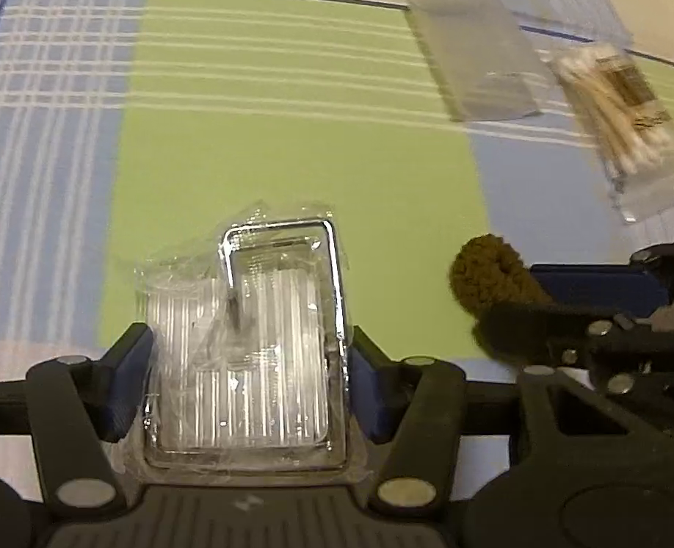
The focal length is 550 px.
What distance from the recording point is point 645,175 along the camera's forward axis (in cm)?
23.8

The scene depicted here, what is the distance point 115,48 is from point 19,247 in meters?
0.098

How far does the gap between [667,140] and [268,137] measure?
19.9cm

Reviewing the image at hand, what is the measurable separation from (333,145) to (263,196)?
0.123 ft

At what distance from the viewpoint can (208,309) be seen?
5.62 inches

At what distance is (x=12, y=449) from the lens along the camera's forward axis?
0.476 feet

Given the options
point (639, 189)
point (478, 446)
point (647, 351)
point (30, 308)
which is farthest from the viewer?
point (639, 189)

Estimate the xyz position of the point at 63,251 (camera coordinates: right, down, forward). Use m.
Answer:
(-0.094, -0.006, 0.174)

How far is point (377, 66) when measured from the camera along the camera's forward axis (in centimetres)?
23.4

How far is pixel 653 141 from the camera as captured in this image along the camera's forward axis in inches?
9.21

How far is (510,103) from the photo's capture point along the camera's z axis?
243mm

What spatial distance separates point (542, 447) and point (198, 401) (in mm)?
91

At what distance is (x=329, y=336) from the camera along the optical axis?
143 millimetres

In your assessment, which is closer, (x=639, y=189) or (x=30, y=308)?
(x=30, y=308)

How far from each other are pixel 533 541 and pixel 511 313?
0.421ft

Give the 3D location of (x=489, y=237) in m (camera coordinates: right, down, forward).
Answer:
(0.057, -0.012, 0.198)

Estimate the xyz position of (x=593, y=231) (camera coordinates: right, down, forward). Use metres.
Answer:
(0.119, -0.016, 0.232)

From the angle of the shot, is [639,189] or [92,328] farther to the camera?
[639,189]

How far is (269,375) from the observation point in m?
0.139

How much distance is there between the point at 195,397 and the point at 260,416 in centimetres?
1.8

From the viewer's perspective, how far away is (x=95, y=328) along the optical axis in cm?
16.8

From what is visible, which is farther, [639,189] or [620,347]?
[639,189]

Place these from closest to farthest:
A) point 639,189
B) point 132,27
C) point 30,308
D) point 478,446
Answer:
point 30,308 < point 478,446 < point 132,27 < point 639,189
